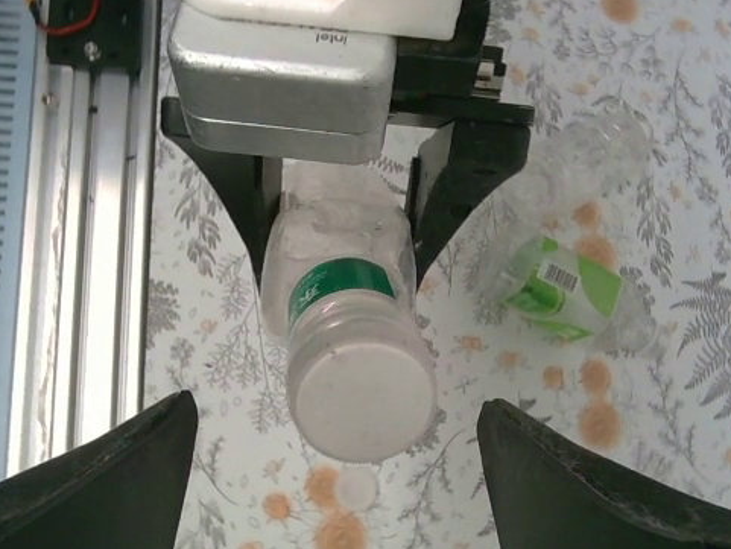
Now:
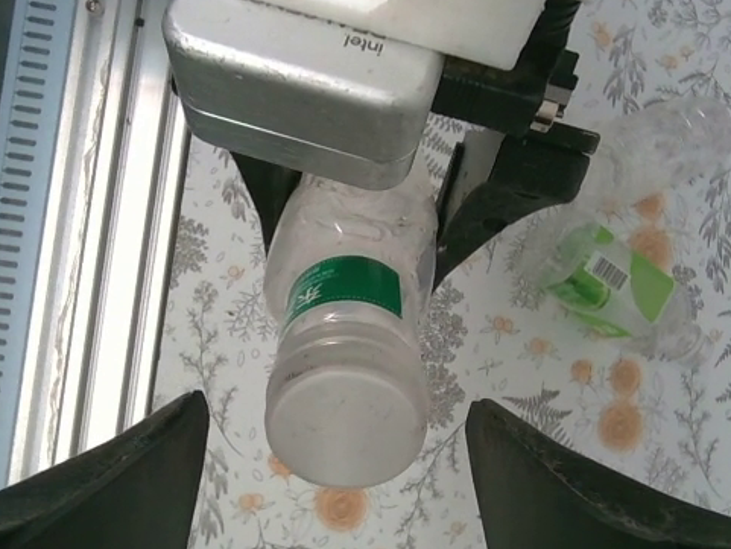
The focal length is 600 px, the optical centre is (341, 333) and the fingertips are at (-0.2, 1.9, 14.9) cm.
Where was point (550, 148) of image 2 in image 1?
[495, 123]
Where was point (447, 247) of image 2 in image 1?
[422, 242]
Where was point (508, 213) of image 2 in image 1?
[471, 197]
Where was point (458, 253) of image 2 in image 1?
[431, 248]
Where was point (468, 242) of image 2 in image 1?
[440, 235]
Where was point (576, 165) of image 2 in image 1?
[520, 134]
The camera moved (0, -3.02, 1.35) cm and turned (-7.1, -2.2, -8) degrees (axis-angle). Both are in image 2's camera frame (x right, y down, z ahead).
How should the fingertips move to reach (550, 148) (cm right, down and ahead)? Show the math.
Same point in image 1: (495, 123)
Lens distortion: small
Corrected for the turn = (495, 123) rotated by (7.1, 2.2, 8) degrees = (563, 60)
Shift in y = 60 − 148 = -88 px
Pixels from centre = 60 − 333 = -273 px
Depth = (focal length × move down − pixels from centre × move ahead) / shift = (600 × (-3.02) − (-273) × 1.35) / (-88) = (-1812 − (-368.55)) / (-88) = -1443.45 / (-88) = 16.4 cm
Right of the camera = (x − centre x) × depth / focal length = (550 − 341) × 16.4 / 600 = 5.7 cm
Down from the camera = (y − centre y) × depth / focal length = (148 − 333) × 16.4 / 600 = -5.1 cm
Offset = (right, down, depth) − fingertips = (5.7, -5.1, 16.4) − (-0.2, 1.9, 14.9) = (5.9, -7.0, 1.5) cm
Between the fingers? no
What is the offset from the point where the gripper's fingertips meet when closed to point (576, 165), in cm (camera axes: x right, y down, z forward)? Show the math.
Same point in image 1: (520, 134)
Lens distortion: small
Corrected for the turn = (520, 134) rotated by (7.1, 2.2, 8) degrees = (588, 75)
Shift in y = 75 − 165 = -90 px
Pixels from centre = 75 − 333 = -258 px
Depth = (focal length × move down − pixels from centre × move ahead) / shift = (600 × (-3.02) − (-258) × 1.35) / (-90) = (-1812 − (-348.3)) / (-90) = -1463.7 / (-90) = 16.3 cm
Right of the camera = (x − centre x) × depth / focal length = (576 − 341) × 16.3 / 600 = 6.4 cm
Down from the camera = (y − centre y) × depth / focal length = (165 − 333) × 16.3 / 600 = -4.6 cm
Offset = (right, down, depth) − fingertips = (6.4, -4.6, 16.3) − (-0.2, 1.9, 14.9) = (6.6, -6.5, 1.4) cm
Between the fingers? no
